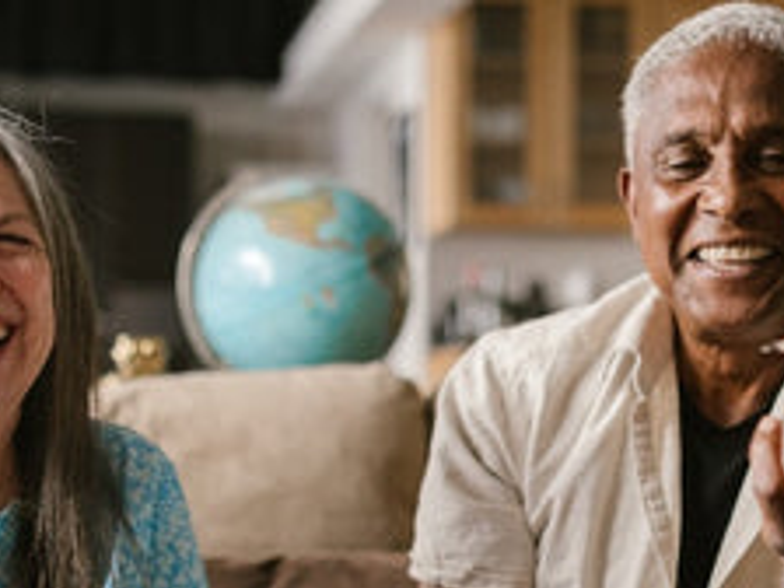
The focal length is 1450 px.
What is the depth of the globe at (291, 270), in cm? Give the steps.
Endpoints: (178, 273), (407, 273)
Real size ≈ 32.4 cm
Size in pixels = 407 - 178 = 229 px
Distance = focal length * real size / size in pixels = 1450 * 32.4 / 229 = 205.2 cm
